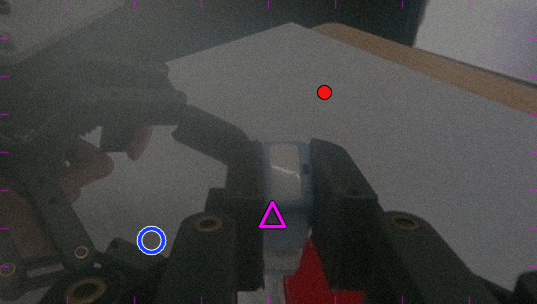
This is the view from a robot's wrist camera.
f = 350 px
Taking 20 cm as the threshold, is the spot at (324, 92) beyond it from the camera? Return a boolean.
True
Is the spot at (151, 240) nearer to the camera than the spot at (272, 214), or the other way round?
spot at (272, 214)
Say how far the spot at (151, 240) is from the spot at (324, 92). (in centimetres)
25.2
